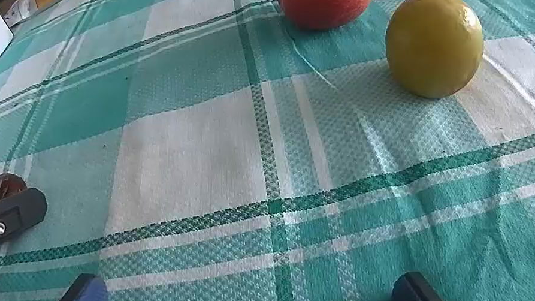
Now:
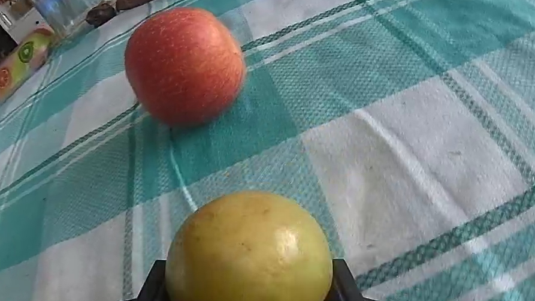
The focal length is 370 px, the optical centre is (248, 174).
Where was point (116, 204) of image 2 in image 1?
[234, 82]
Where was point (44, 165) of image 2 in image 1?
[118, 54]
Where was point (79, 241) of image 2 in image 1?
[186, 111]
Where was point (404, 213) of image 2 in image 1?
[517, 113]
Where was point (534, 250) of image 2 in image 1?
out of view
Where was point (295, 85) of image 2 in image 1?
hidden
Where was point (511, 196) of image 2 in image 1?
out of view
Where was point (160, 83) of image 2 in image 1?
out of view
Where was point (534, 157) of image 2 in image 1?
out of view
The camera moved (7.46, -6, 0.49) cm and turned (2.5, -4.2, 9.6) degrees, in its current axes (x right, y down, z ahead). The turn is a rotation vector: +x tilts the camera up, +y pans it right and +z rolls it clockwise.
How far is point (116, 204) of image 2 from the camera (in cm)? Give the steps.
In image 1: (234, 82)
Lens distortion: too large to triangulate
Estimated depth ≈ 20.1 cm
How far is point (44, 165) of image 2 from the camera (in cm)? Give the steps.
In image 1: (118, 54)
Lens distortion: too large to triangulate
Estimated depth ≈ 27.8 cm
